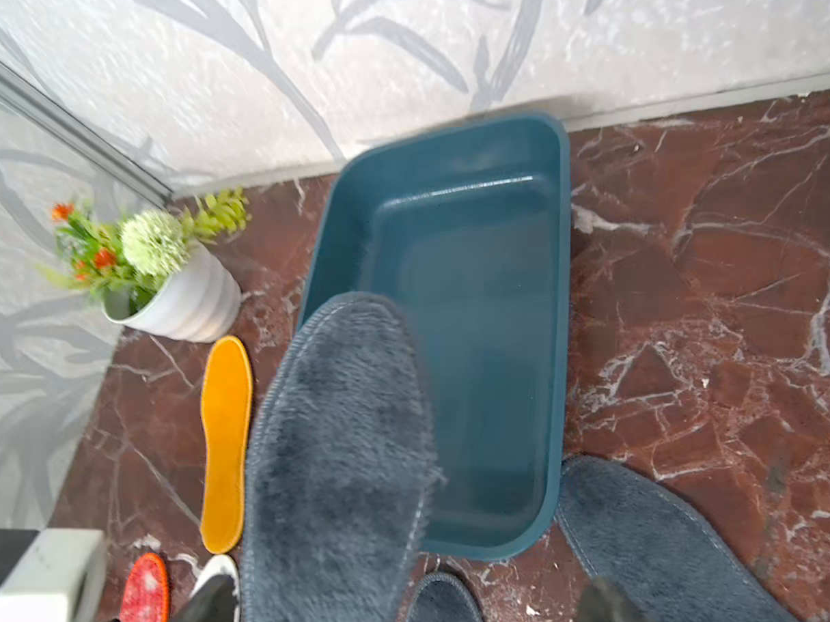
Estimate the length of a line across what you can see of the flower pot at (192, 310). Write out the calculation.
Actual size ≈ 12.0 cm
Opposite edges: (140, 329), (233, 278)
Size in pixels = √((233 - 140)² + (329 - 278)²) = 106 px
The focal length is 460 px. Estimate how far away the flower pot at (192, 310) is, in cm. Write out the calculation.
Distance = focal length · actual size / size in pixels = 460 · 12.0 / 106 = 52.1 cm
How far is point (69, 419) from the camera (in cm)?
72.8
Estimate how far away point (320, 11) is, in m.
0.46
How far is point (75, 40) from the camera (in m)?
0.56
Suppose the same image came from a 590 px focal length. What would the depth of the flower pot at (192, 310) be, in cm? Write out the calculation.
Distance = focal length · actual size / size in pixels = 590 · 12.0 / 106 = 66.8 cm
